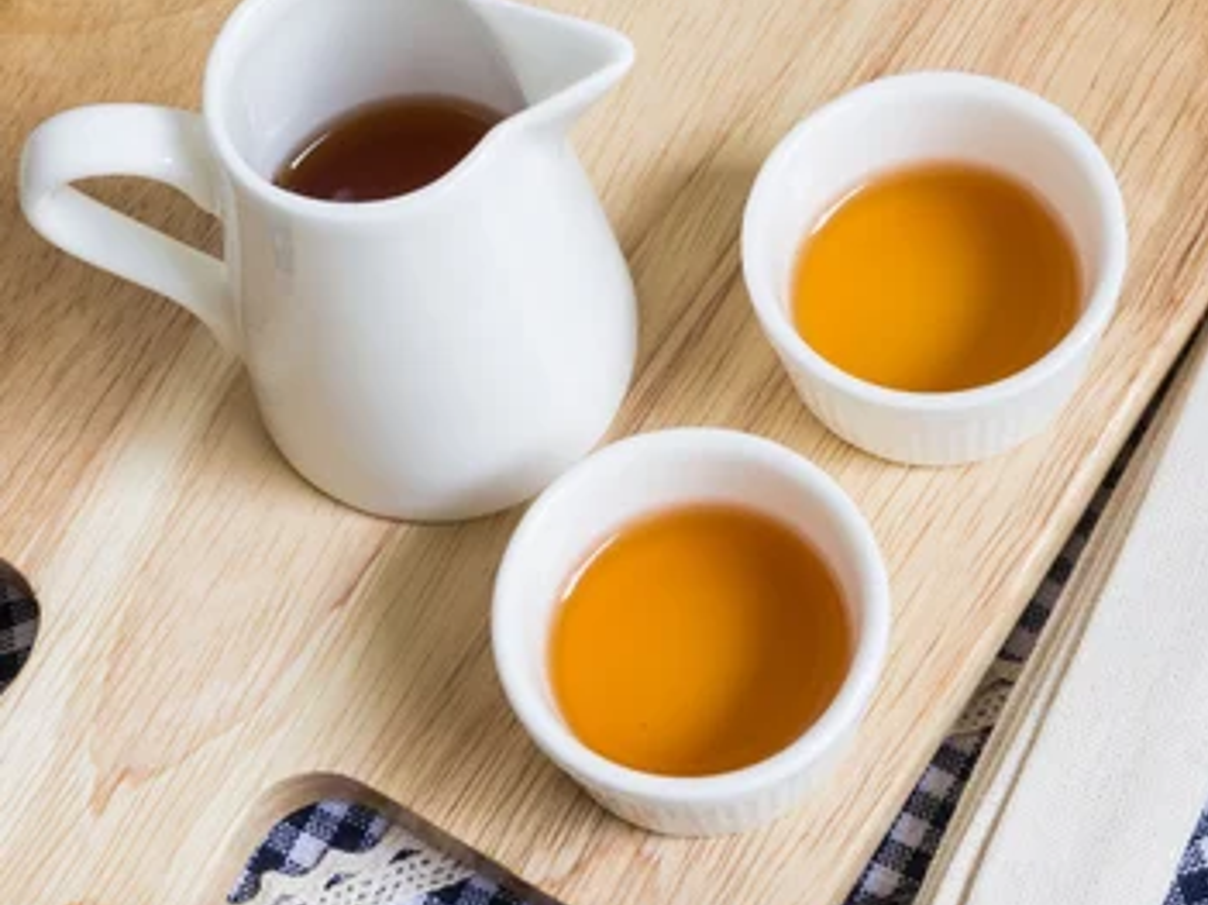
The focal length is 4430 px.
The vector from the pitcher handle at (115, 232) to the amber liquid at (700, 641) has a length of 11.6 centimeters.
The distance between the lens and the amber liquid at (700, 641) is 72.0 centimeters.
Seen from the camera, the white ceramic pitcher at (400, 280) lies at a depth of 68.6 centimeters.
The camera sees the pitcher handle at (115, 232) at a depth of 72.0 centimeters.
